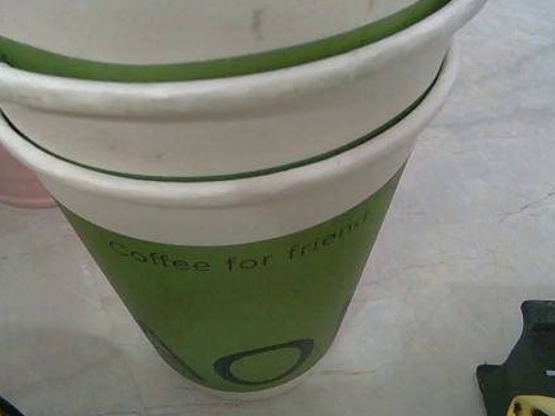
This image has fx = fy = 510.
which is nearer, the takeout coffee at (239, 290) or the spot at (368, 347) The takeout coffee at (239, 290)
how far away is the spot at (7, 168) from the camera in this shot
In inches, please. 7.9in
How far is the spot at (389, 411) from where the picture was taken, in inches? 6.1in
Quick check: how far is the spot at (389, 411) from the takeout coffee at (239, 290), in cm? 8.9cm
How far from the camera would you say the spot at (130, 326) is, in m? 0.176m
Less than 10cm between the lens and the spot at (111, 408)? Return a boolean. False
